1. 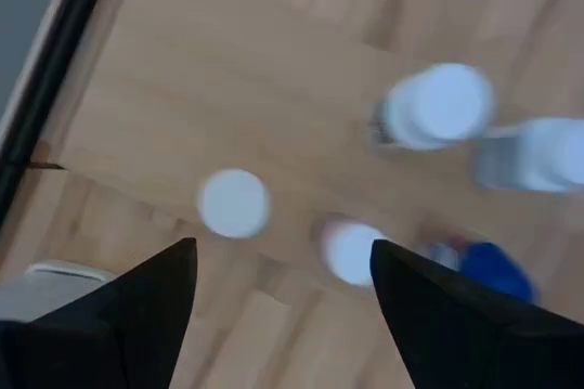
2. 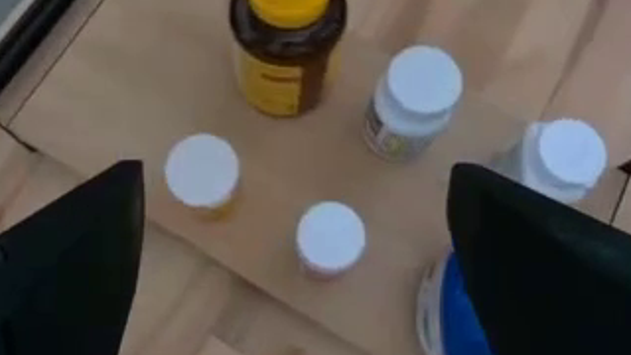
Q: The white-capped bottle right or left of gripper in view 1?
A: right
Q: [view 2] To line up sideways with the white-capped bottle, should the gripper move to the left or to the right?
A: right
